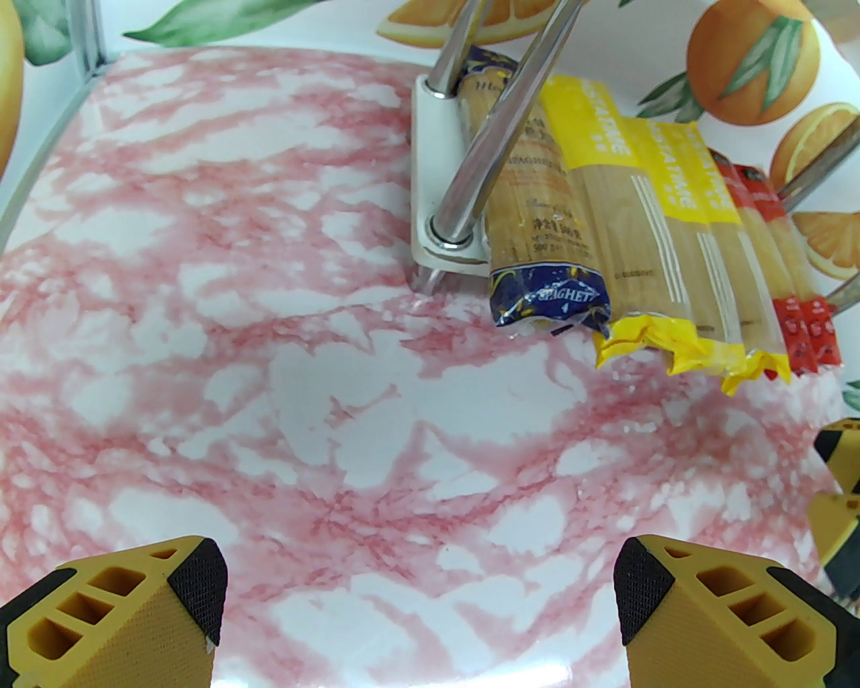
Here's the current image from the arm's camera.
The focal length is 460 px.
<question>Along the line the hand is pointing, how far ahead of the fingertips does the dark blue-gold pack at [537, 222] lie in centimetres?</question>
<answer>18 cm.</answer>
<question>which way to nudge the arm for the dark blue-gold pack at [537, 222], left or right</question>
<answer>Right.</answer>
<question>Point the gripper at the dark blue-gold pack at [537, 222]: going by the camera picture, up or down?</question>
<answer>Up.</answer>
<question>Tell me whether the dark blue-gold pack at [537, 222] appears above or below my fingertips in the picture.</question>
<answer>Above.</answer>
